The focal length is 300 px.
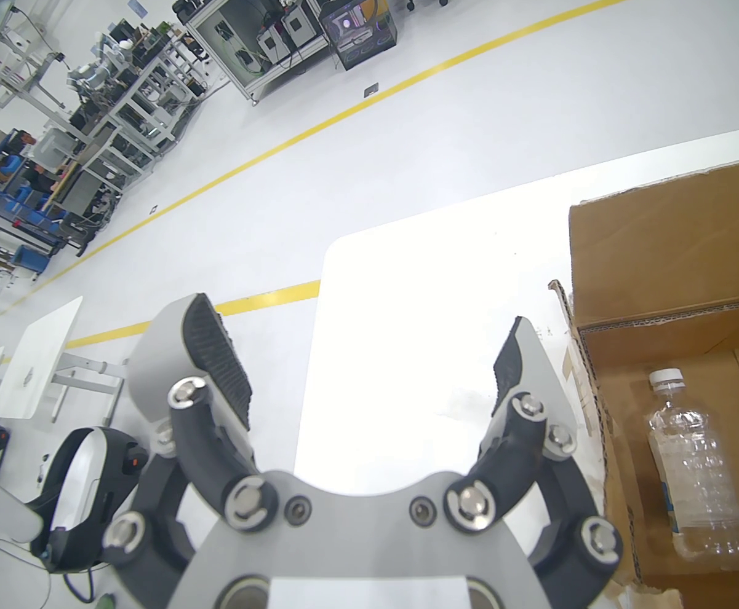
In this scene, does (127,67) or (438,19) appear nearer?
(438,19)

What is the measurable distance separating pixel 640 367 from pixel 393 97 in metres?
2.155

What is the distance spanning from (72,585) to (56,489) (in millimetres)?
676

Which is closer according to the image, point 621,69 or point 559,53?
point 621,69

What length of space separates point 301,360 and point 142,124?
15.308 ft

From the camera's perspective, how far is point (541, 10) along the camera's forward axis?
5.360 feet

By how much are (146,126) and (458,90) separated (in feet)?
14.499

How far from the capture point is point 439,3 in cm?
219.8

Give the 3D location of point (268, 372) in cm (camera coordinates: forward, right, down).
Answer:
(144.5, -49.9, 33.8)

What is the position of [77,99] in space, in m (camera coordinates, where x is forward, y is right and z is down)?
(4.026, -4.505, -3.176)

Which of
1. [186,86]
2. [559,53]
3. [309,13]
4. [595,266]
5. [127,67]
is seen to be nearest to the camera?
[595,266]

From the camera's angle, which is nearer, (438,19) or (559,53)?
(559,53)

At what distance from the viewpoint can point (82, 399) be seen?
2.164 meters

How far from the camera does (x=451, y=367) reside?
0.454 m

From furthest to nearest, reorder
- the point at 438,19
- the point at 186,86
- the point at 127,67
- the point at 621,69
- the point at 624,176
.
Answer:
the point at 186,86, the point at 127,67, the point at 438,19, the point at 621,69, the point at 624,176

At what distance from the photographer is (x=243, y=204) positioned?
2.261 meters

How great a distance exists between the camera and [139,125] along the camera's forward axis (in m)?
3.833

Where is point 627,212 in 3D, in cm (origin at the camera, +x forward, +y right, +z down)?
(18.5, 16.8, -6.0)

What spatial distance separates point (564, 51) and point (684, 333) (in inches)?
75.18

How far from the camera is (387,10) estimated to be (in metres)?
2.108

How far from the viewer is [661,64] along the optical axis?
3.759 feet

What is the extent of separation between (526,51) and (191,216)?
2808mm

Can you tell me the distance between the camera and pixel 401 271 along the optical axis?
56.9cm
